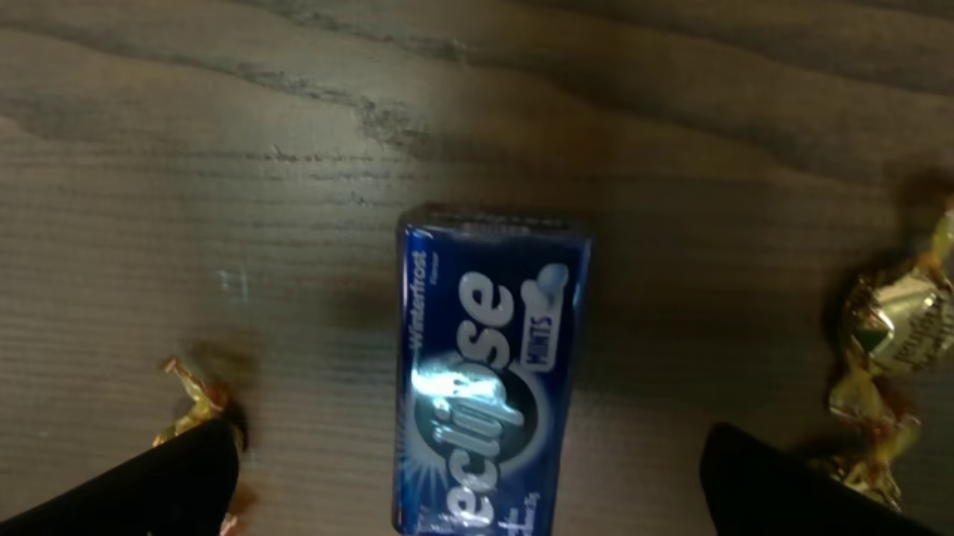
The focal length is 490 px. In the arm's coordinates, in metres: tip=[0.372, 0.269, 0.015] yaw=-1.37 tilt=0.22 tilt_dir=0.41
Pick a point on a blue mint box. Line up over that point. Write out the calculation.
Blue mint box: pixel (485, 395)
Where the gripper would land: (477, 409)
Offset right in the picture ≈ 0.002 m
Offset up in the picture ≈ 0.003 m
Picture right, in the arm's axes = (cos(yaw), sin(yaw)) = (cos(-1.37), sin(-1.37)) = (0.199, -0.980)
Picture up, in the arm's axes = (-sin(yaw), cos(yaw)) = (0.980, 0.199)
Move = offset right * picture right + offset up * picture up = 0.002 * (0.199, -0.980) + 0.003 * (0.980, 0.199) = (0.003, -0.001) m
New position = tip + move = (0.372, 0.269) + (0.003, -0.001) = (0.375, 0.268) m
Distance to move = sqrt(0.003^2 + (-0.001)^2) = 0.003 m
Lined up before the move (within 0.02 m)? 0.003 < 0.02, so yes
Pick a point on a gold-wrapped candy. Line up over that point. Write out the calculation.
Gold-wrapped candy: pixel (880, 358)
Where the gripper would land: (477, 409)
Offset right in the picture ≈ 0.093 m
Offset up in the picture ≈ 0.008 m
Picture right, in the arm's axes = (cos(yaw), sin(yaw)) = (cos(-1.37), sin(-1.37)) = (0.199, -0.980)
Picture up, in the arm's axes = (-sin(yaw), cos(yaw)) = (0.980, 0.199)
Move = offset right * picture right + offset up * picture up = 0.093 * (0.199, -0.980) + 0.008 * (0.980, 0.199) = (0.026, -0.090) m
New position = tip + move = (0.372, 0.269) + (0.026, -0.090) = (0.398, 0.179) m
Distance to move = sqrt(0.026^2 + (-0.090)^2) = 0.094 m
Lined up before the move (within 0.02 m)? 0.094 >= 0.02, so no
